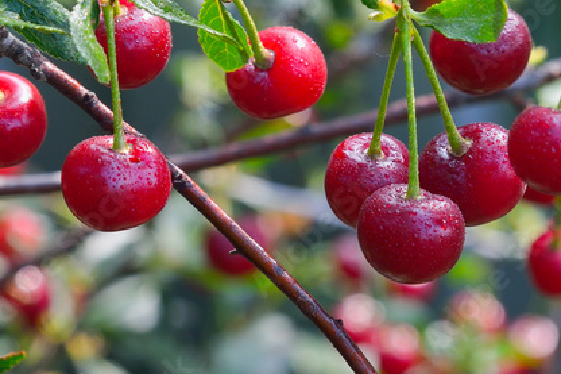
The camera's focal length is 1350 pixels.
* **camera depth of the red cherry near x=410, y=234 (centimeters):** 21
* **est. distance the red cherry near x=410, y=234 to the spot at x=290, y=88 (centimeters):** 4
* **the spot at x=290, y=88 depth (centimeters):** 23
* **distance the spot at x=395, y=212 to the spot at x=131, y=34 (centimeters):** 5
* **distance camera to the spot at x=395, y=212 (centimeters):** 21
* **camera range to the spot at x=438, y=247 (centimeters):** 21
